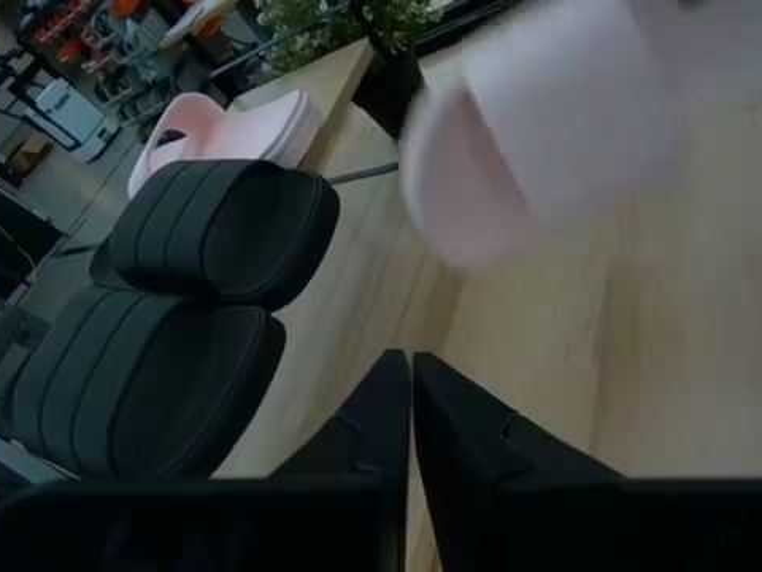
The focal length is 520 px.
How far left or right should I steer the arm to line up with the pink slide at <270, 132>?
77 millimetres left

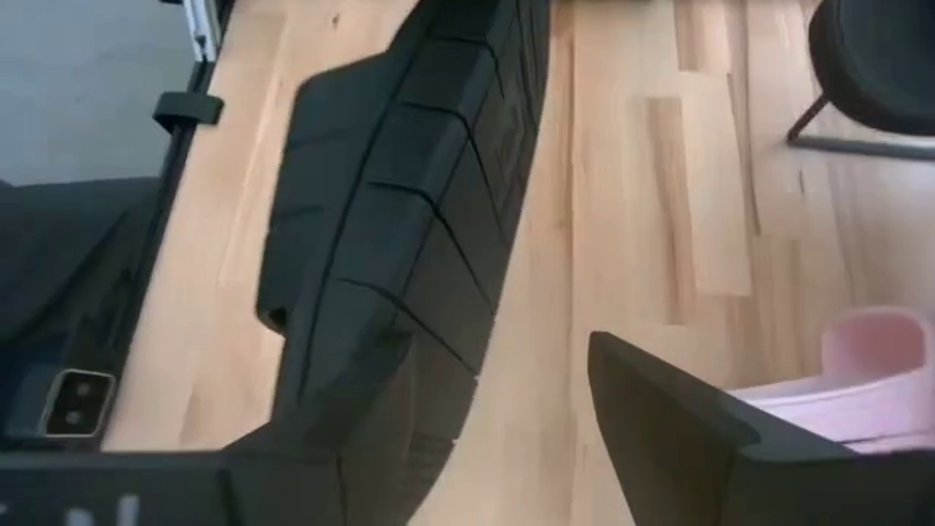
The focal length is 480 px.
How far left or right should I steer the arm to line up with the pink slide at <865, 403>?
197 millimetres right

